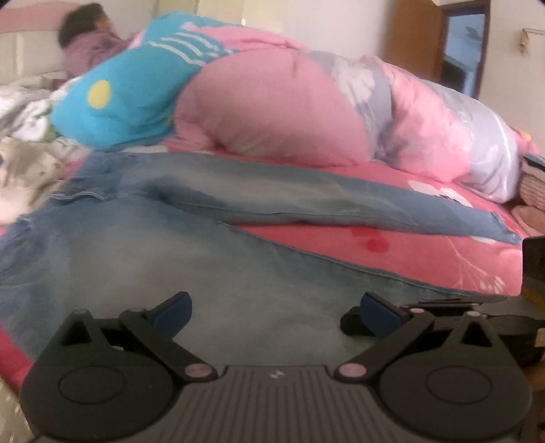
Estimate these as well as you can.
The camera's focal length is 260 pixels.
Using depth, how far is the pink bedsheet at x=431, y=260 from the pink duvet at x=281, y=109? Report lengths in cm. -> 34.0
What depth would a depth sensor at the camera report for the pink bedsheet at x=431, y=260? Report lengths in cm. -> 29.0
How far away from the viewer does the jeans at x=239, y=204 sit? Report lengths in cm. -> 32.0
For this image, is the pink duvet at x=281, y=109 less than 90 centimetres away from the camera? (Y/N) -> Y
